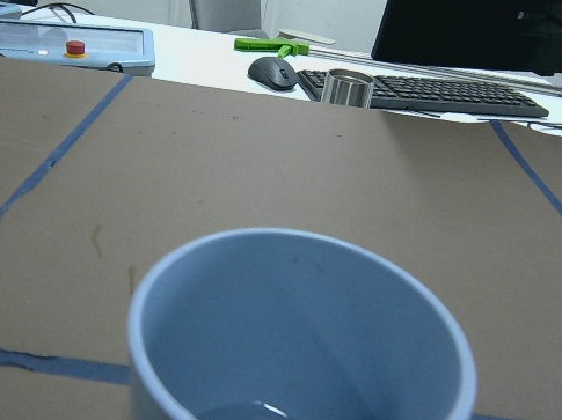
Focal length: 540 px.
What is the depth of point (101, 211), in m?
0.347
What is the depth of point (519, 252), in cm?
36.7
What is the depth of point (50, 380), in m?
0.228
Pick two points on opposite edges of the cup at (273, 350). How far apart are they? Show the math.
Real size ≈ 8.1 cm
Opposite edges: (130, 350), (469, 350)
Size in the image = 469 − 130 = 339 px
